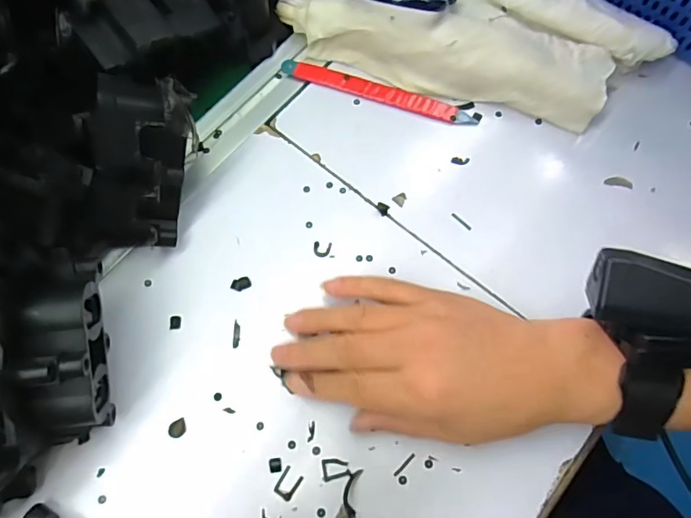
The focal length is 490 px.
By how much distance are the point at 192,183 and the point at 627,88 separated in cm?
33.0

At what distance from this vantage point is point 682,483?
1.265ft

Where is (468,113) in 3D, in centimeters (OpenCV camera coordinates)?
(9.2, -10.9, 36.7)

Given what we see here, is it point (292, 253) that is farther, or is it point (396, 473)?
point (292, 253)

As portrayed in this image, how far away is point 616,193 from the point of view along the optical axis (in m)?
0.347

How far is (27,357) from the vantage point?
0.806ft

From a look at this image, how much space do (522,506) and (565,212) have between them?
19.0 centimetres

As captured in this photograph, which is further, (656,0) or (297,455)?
(656,0)

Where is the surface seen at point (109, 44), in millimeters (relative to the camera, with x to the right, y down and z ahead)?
(-147, -133, 306)

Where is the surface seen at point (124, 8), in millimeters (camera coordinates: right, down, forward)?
(-139, -158, 310)

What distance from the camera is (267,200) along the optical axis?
34.8 cm

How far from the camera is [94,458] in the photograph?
0.963ft

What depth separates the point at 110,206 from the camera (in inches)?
11.57

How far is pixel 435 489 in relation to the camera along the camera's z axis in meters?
0.288

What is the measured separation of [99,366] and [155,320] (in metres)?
0.050

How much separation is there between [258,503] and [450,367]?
139 mm

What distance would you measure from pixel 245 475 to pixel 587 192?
0.965 ft

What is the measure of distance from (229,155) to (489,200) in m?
0.189

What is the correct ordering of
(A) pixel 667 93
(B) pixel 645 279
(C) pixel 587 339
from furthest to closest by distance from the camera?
(A) pixel 667 93
(C) pixel 587 339
(B) pixel 645 279

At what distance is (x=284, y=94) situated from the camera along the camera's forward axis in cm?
37.5

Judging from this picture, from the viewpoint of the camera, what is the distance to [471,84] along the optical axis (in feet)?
1.166

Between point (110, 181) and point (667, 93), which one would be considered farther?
point (667, 93)

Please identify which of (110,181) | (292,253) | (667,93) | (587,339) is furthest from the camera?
(667,93)
